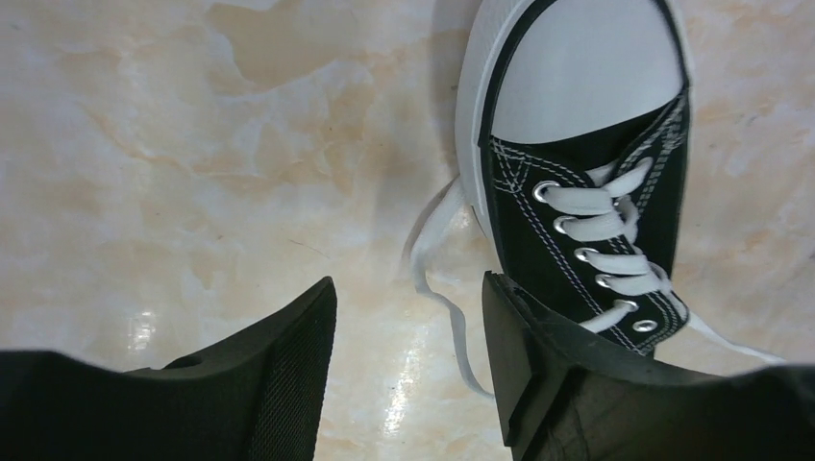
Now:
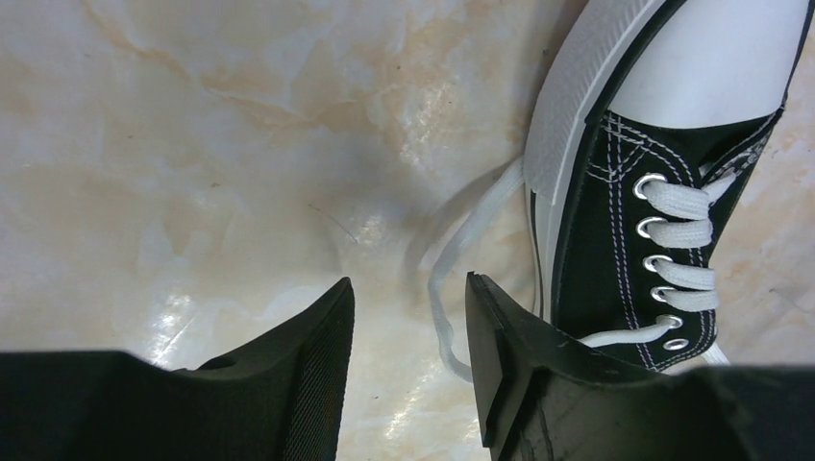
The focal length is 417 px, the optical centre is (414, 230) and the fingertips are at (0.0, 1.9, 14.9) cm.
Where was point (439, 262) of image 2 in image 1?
[414, 271]
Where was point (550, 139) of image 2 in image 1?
[466, 161]
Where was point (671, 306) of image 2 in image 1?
[615, 292]
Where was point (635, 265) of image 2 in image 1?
[572, 258]
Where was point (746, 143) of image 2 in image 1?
[642, 137]
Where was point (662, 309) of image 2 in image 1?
[613, 295]
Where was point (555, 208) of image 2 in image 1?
[485, 218]
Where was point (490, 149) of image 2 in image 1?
[430, 174]
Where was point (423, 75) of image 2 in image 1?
[351, 130]
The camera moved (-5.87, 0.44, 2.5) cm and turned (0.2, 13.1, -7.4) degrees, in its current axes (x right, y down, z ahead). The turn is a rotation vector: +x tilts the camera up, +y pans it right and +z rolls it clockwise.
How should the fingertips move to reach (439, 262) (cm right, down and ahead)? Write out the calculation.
In image 1: (414, 271)
Lens distortion: small
With the camera's turn undone = (414, 271) rotated by (-0.2, -13.1, 7.4) degrees = (312, 267)
Shift in x = 312 - 439 = -127 px
Pixels from centre = 312 - 414 = -102 px
Depth = (focal length * move right - pixels from centre * move ahead) / shift = (417 * (-5.87) - (-102) * 2.5) / (-127) = (-2447.79 - (-255)) / (-127) = -2192.79 / (-127) = 17.3 cm
Right of the camera = (x - centre x) * depth / focal length = (439 - 414) * 17.3 / 417 = 1.0 cm
Down from the camera = (y - centre y) * depth / focal length = (262 - 230) * 17.3 / 417 = 1.3 cm
From the fingertips = (right, down, depth) - fingertips = (1.0, 1.3, 17.3) - (0.0, 1.9, 14.9) = (1.0, -0.6, 2.4) cm
Is that point where the fingertips would close? no
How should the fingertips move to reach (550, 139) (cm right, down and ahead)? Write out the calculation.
In image 1: (466, 161)
Lens distortion: small
With the camera's turn undone = (466, 161) rotated by (-0.2, -13.1, 7.4) degrees = (379, 164)
Shift in x = 379 - 550 = -171 px
Pixels from centre = 379 - 414 = -35 px
Depth = (focal length * move right - pixels from centre * move ahead) / shift = (417 * (-5.87) - (-35) * 2.5) / (-171) = (-2447.79 - (-87.5)) / (-171) = -2360.29 / (-171) = 13.8 cm
Right of the camera = (x - centre x) * depth / focal length = (550 - 414) * 13.8 / 417 = 4.5 cm
Down from the camera = (y - centre y) * depth / focal length = (139 - 230) * 13.8 / 417 = -3.0 cm
From the fingertips = (right, down, depth) - fingertips = (4.5, -3.0, 13.8) - (0.0, 1.9, 14.9) = (4.5, -4.9, -1.1) cm
Is that point where the fingertips would close? no
